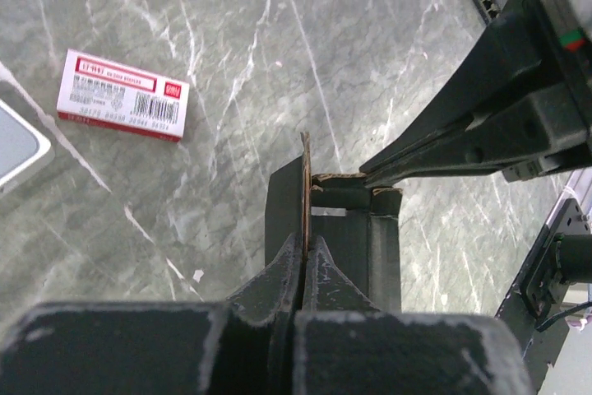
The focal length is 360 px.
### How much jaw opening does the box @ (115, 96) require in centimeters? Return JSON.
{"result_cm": 4.0}

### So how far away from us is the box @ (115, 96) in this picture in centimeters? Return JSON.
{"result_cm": 21.3}

